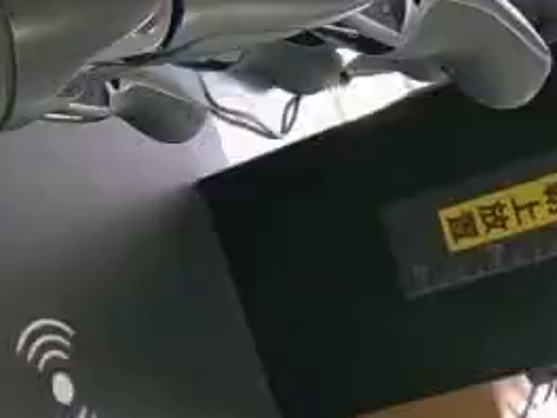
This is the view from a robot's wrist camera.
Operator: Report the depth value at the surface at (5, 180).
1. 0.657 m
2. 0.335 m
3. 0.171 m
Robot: 2. 0.335 m
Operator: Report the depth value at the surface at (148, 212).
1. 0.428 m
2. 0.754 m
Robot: 1. 0.428 m
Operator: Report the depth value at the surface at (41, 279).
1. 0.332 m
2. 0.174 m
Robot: 1. 0.332 m
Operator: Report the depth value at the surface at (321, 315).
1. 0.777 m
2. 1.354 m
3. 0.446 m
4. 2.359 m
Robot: 3. 0.446 m
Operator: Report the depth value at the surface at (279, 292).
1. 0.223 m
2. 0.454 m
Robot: 2. 0.454 m
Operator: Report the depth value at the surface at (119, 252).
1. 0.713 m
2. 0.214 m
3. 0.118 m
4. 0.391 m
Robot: 4. 0.391 m
